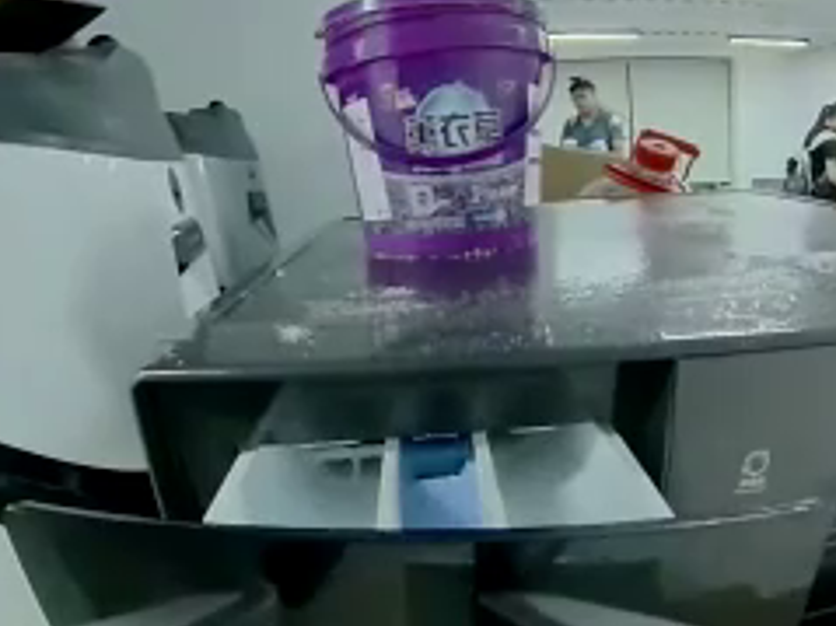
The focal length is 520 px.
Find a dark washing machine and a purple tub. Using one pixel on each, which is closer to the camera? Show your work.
Dark washing machine: pixel (816, 431), depth ≈ 17.2 cm
Purple tub: pixel (435, 78), depth ≈ 31.7 cm
Compare the depths: 17.2 < 31.7
Closer: dark washing machine
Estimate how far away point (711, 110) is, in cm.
549.9
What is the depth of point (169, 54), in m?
1.441
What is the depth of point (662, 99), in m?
5.528
